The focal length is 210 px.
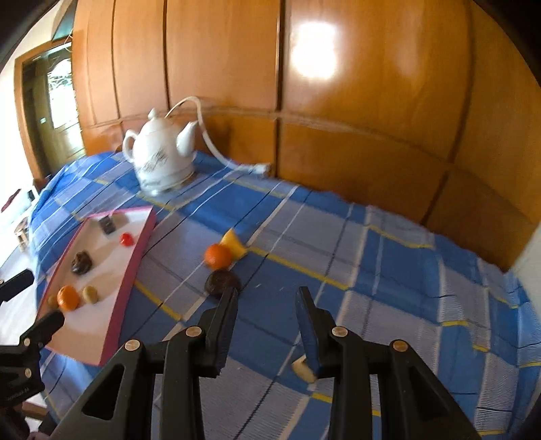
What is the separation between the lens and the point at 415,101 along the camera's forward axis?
24.8cm

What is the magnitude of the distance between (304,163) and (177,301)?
0.388m

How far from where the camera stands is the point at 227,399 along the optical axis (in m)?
0.167

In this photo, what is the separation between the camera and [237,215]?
1.252 ft

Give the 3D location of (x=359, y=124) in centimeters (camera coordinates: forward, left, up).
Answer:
(34.0, -18.5, 22.2)

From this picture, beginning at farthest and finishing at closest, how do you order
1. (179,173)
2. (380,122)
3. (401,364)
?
(179,173)
(380,122)
(401,364)

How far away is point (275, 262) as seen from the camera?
30.9 cm

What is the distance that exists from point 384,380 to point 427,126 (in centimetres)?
42.6

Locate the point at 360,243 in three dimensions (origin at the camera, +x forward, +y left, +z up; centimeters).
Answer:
(33.9, -16.5, -1.2)

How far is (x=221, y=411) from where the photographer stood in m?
0.155

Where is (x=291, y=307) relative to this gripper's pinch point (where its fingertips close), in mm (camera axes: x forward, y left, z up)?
(128, -31, -55)

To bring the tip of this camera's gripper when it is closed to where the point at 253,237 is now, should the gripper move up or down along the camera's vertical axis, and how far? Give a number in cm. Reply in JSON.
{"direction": "up", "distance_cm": 3.5}

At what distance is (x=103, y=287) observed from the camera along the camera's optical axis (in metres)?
0.248

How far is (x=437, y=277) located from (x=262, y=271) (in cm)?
30.3

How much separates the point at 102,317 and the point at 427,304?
48.9 centimetres

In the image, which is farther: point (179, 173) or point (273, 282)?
point (179, 173)

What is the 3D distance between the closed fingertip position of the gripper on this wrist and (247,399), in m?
0.141

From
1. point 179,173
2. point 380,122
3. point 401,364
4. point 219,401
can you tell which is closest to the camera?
point 401,364

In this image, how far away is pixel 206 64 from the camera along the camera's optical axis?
0.376 meters

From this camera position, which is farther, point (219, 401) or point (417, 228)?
point (417, 228)

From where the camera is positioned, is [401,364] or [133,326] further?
[133,326]

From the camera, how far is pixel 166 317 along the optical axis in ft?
0.760

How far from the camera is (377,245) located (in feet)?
1.100

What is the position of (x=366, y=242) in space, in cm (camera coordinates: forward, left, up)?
(34.0, -17.8, -1.1)

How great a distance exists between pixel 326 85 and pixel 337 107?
0.166 feet

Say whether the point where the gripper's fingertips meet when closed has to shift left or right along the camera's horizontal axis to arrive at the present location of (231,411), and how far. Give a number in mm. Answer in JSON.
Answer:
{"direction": "left", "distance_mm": 37}

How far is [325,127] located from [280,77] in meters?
0.147
